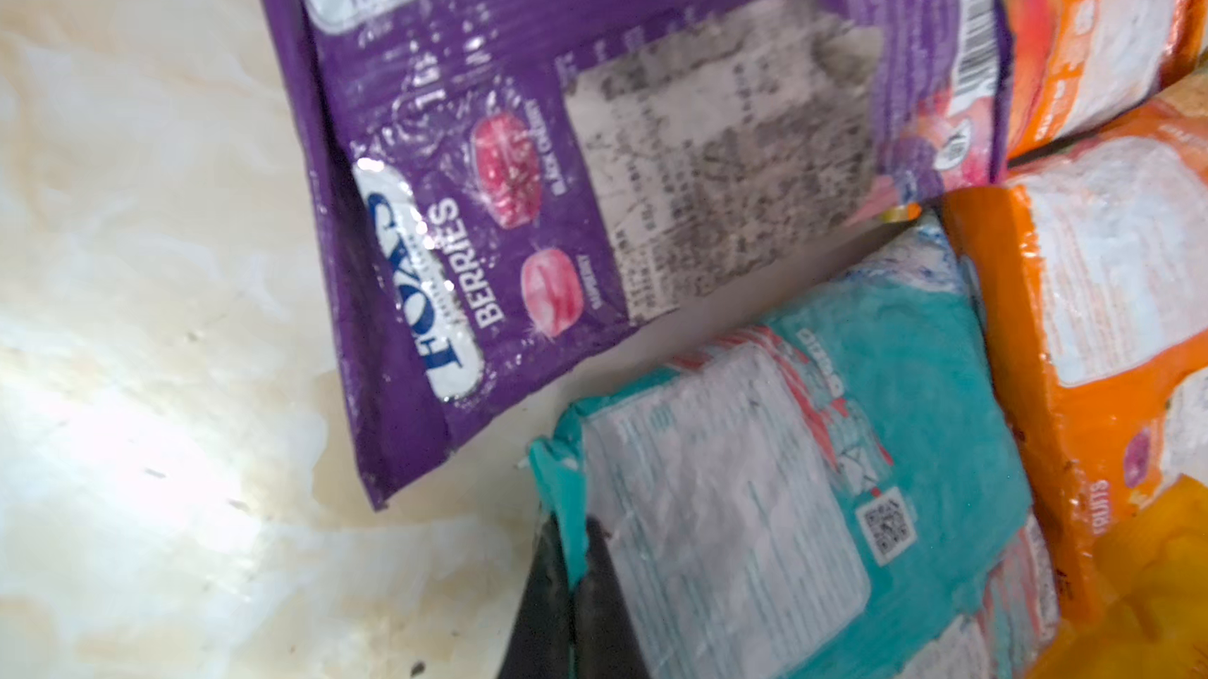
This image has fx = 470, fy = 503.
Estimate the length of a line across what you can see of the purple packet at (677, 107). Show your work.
Physical size ≈ 13.6 cm
Opposite edges: (314, 186), (994, 39)
Apparent size = √((994 − 314)² + (186 − 39)²) = 696 px
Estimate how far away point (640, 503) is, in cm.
9.5
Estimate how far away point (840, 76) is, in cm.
8.8
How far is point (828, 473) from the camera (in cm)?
10.4
